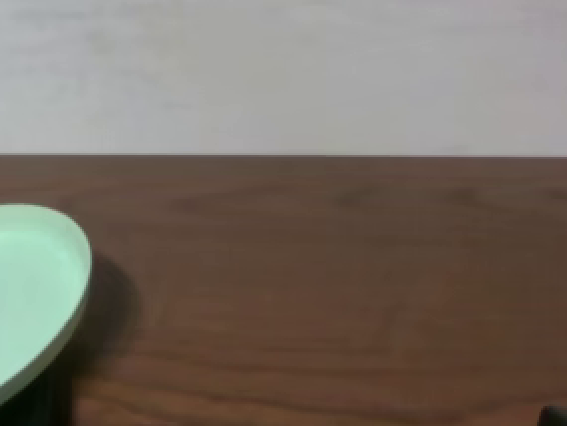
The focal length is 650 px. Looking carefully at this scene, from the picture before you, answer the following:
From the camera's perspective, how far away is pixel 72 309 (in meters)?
0.341

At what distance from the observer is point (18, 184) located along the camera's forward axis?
581mm

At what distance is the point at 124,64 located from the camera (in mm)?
589

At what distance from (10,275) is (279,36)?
31.6 cm

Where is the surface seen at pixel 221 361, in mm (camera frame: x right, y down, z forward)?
(-36, 86, 369)

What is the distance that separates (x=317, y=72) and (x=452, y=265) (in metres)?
0.223

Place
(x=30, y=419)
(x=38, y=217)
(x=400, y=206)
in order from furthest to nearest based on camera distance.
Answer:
(x=400, y=206) > (x=38, y=217) > (x=30, y=419)

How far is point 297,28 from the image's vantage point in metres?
0.573

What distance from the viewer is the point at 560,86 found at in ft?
1.934

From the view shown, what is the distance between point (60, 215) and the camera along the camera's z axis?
0.406 metres

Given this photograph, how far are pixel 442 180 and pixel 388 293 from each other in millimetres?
187

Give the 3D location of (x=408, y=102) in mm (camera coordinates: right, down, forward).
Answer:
(109, -98, 602)

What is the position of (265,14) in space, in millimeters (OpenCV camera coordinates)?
(-17, -171, 568)

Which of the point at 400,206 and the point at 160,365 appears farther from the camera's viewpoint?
the point at 400,206

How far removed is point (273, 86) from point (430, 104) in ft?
0.460

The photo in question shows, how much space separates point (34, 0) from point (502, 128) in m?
0.436

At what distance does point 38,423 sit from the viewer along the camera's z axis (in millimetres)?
307

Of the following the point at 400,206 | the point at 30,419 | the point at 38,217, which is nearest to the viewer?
the point at 30,419

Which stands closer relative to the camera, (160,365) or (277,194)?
(160,365)

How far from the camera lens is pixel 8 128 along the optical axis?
0.628 m

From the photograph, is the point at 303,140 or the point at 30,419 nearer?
the point at 30,419

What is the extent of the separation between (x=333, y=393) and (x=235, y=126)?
32.9cm

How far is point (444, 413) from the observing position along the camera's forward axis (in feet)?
1.113
